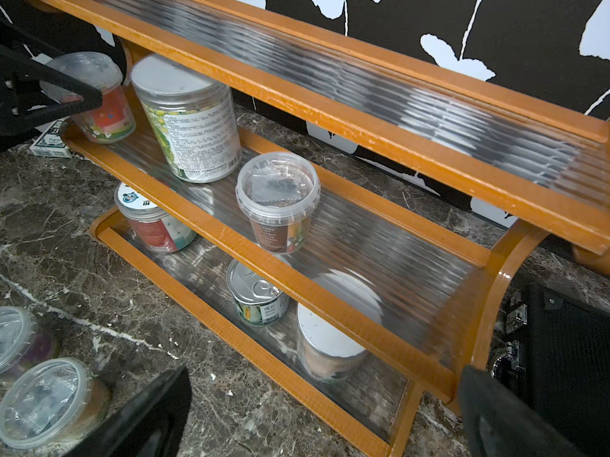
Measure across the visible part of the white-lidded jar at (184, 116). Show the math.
Actual size ≈ 8.0 cm
Edges: (153, 131), (231, 96)
Apparent size = sqrt((231 - 153)^2 + (131 - 96)^2) = 85 px
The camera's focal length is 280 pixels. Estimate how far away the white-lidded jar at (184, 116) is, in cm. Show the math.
Depth = focal length * actual size / apparent size = 280 * 8.0 / 85 = 26.4 cm
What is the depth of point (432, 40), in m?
0.423
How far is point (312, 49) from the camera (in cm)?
22.0
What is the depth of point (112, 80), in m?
0.282
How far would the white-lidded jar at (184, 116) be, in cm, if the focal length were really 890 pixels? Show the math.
Depth = focal length * actual size / apparent size = 890 * 8.0 / 85 = 83.8 cm
